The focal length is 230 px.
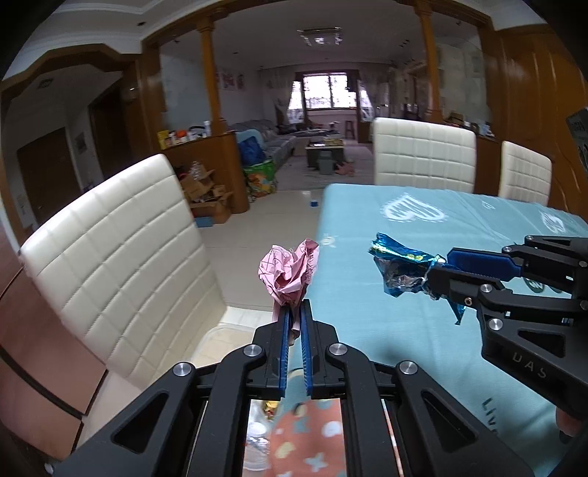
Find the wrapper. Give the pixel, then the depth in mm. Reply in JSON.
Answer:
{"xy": [401, 268], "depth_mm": 150}

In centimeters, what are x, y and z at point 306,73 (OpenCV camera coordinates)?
(29.5, -436.1, 434.9)

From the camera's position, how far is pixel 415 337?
220 mm

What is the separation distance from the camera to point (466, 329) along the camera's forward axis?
0.209 meters

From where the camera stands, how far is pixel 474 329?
0.205m

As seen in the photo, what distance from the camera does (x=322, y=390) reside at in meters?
0.065

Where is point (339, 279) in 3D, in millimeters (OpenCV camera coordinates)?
(64, 43, 315)

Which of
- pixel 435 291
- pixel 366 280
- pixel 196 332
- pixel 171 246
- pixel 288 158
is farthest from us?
pixel 288 158

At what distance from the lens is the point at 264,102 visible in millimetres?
4829

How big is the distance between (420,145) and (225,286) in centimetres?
134.3

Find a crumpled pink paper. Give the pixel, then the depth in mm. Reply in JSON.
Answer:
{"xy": [289, 273], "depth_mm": 132}

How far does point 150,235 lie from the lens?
395 millimetres

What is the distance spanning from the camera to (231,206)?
7.431ft

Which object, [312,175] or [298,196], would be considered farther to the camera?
[312,175]

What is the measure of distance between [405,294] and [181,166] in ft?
7.909

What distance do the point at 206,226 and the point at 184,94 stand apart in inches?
61.36

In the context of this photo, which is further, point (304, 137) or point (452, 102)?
point (304, 137)

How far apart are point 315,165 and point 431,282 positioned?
10.915 ft

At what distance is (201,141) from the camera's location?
74.43 inches
